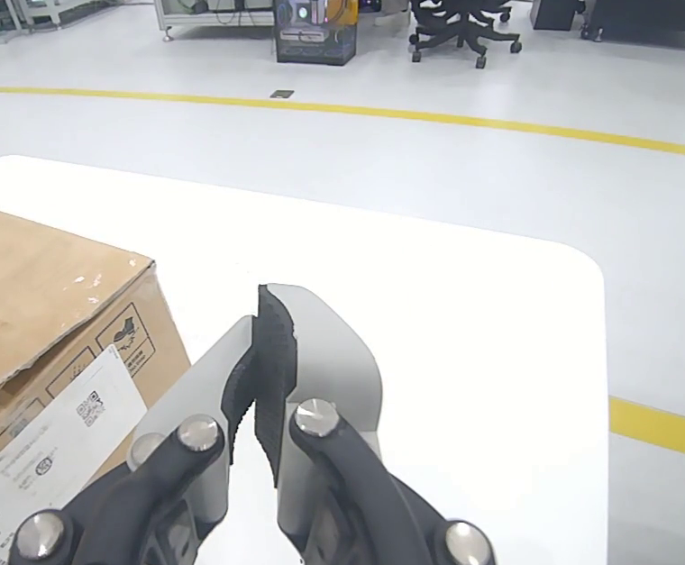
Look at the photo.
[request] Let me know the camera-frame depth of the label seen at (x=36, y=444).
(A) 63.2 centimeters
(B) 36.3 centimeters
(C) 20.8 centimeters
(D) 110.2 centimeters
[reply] C
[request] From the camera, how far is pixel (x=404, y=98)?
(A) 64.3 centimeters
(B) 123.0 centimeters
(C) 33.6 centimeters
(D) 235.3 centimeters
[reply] D
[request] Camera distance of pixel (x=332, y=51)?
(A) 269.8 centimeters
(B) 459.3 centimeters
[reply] A
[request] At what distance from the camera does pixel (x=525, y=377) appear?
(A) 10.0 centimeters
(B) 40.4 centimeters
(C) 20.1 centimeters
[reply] B
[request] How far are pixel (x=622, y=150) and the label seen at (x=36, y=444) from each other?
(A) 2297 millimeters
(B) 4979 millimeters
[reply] A
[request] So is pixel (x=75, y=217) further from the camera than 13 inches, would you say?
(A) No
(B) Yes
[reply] B
